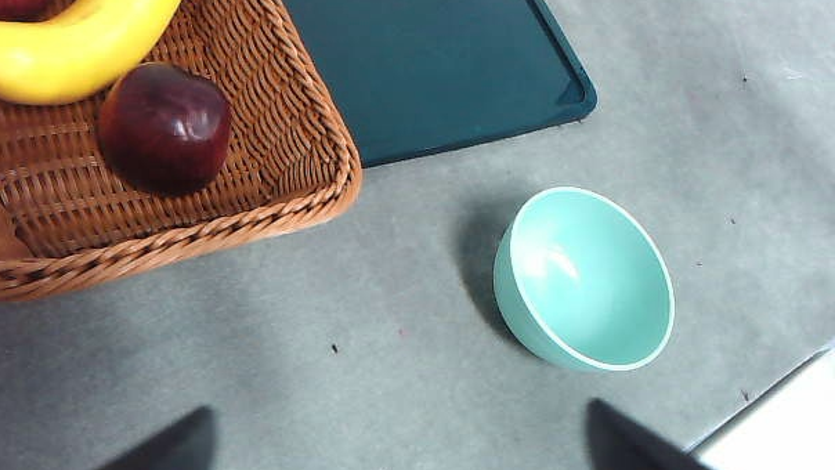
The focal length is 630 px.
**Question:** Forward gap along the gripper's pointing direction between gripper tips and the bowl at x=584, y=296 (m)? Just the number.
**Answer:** 0.298

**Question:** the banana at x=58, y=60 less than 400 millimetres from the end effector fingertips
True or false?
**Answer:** True

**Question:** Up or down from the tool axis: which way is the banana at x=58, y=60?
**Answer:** up

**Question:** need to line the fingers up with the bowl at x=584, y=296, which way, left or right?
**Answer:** right

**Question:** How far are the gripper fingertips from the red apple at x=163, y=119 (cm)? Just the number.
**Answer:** 22.2

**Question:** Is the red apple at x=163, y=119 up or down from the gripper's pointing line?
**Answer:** up

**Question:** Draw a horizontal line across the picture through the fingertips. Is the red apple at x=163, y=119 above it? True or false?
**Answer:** True

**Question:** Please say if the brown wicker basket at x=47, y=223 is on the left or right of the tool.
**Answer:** left

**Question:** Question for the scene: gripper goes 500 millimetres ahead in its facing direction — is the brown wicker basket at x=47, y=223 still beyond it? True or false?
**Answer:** False

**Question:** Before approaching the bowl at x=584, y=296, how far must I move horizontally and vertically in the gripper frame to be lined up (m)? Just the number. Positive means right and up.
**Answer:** (0.125, -0.100)

